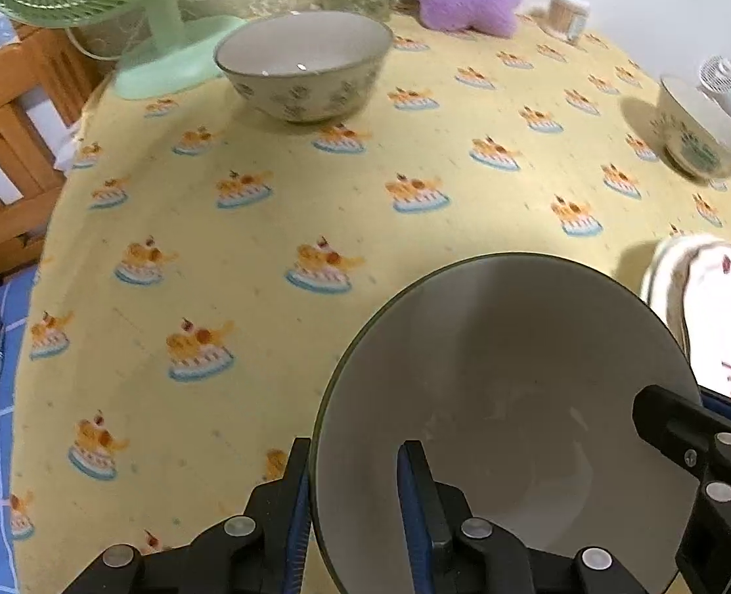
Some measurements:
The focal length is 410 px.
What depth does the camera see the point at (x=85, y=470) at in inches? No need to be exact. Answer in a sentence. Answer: The depth of the point at (x=85, y=470) is 6 inches.
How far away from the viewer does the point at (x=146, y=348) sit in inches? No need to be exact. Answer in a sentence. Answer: The image puts the point at (x=146, y=348) at a depth of 8 inches.
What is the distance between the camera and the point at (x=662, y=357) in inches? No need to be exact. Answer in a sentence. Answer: The depth of the point at (x=662, y=357) is 4 inches.
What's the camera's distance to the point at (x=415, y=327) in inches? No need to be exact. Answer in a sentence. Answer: By my estimate, the point at (x=415, y=327) is 5 inches from the camera.
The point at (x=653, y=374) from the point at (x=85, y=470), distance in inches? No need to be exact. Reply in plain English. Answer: Straight-line distance, the point at (x=653, y=374) to the point at (x=85, y=470): 10 inches.
